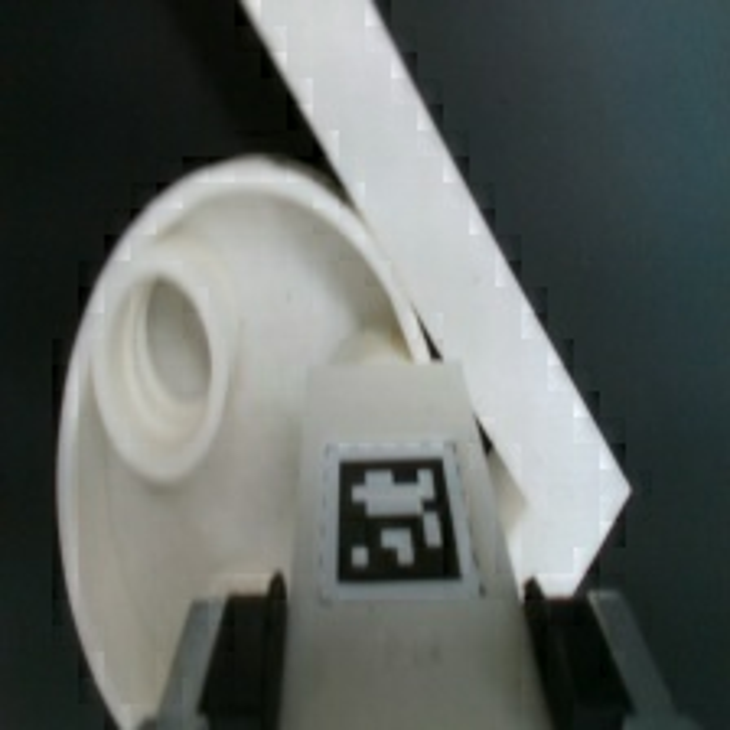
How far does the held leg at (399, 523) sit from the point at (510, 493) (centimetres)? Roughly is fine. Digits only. 7
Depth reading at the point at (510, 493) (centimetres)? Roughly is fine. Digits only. 14
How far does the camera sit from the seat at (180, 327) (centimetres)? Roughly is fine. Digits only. 15
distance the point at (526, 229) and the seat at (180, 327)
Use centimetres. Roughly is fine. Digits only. 10
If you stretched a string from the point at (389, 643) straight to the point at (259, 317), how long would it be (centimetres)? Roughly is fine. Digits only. 9
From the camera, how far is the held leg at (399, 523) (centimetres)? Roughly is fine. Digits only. 8
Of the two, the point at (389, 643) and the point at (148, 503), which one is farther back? point at (148, 503)
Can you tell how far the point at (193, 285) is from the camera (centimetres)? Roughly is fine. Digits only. 14
